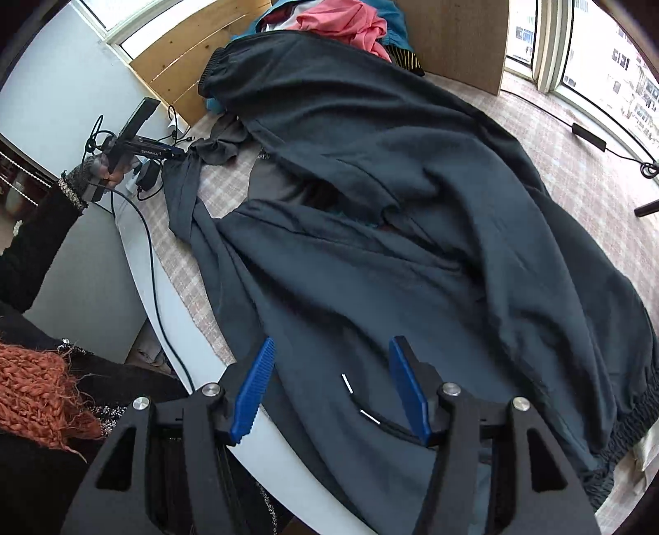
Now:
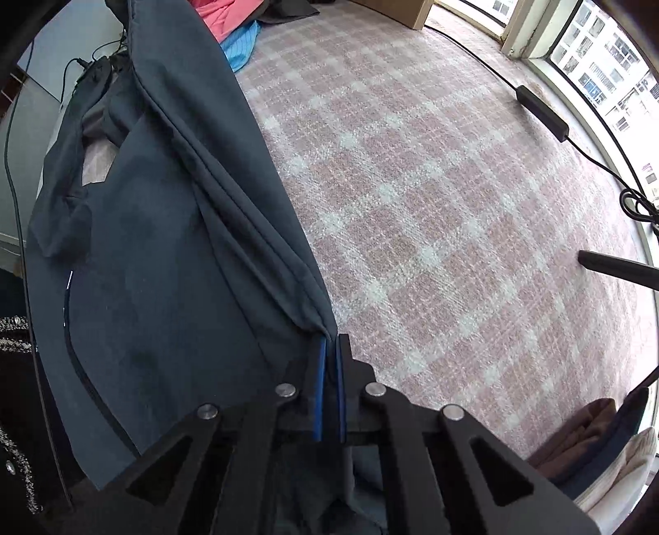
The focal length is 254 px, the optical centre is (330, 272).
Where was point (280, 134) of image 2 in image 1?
hidden
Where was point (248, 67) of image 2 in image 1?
hidden
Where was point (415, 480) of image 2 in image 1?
on the gripper
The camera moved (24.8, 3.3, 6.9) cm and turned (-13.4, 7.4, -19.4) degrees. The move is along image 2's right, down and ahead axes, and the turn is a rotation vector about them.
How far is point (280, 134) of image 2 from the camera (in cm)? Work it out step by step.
Match in image 1: hidden, so can't triangulate
Estimated depth ≈ 16.6 cm
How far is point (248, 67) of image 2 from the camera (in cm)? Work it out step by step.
Match in image 1: hidden, so can't triangulate
Estimated depth ≈ 18.8 cm
